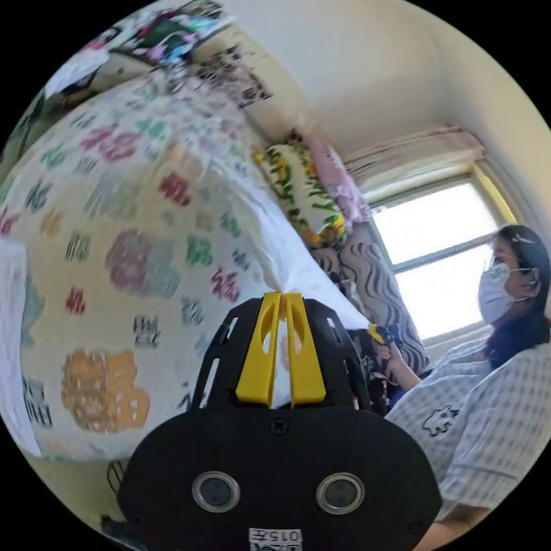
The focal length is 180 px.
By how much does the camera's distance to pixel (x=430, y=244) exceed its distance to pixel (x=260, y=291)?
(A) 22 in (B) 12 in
(A)
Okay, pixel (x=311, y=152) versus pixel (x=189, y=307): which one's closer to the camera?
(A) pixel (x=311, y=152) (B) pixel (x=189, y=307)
(B)
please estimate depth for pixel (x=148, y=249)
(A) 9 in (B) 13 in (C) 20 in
(B)
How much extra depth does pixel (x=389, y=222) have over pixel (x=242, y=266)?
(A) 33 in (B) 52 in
(A)
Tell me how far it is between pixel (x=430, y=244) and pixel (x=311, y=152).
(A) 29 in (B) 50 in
(B)
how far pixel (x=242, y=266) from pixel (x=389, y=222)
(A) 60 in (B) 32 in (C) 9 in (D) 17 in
(A)
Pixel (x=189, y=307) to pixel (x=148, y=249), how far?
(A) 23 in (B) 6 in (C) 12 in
(B)
